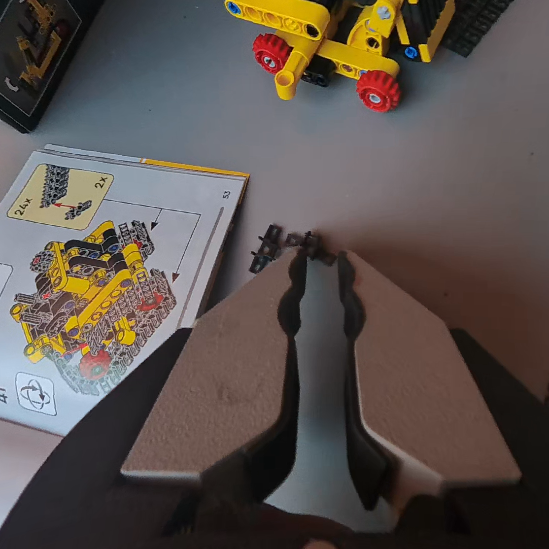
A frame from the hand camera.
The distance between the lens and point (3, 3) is 17.1 cm.
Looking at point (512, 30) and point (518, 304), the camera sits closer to point (518, 304).
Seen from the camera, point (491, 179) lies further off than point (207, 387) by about 6.5 cm.
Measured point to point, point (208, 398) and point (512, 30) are 18.6 cm apart.
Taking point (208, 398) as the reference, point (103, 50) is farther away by 12.8 cm.
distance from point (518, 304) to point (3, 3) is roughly 22.5 cm
